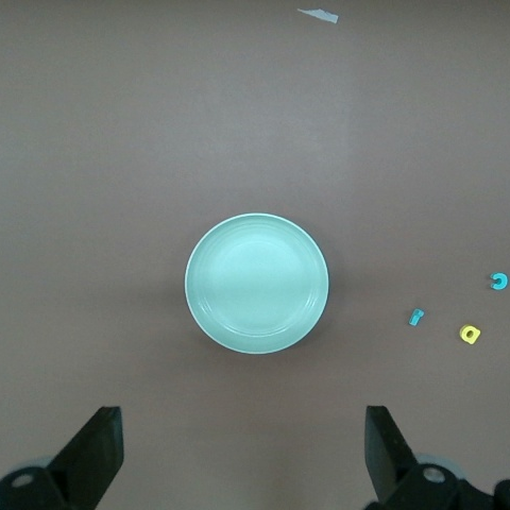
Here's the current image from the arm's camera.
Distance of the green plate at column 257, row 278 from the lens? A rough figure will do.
The camera is 59 cm from the green plate at column 257, row 278.

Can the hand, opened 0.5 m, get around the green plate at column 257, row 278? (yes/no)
Yes.

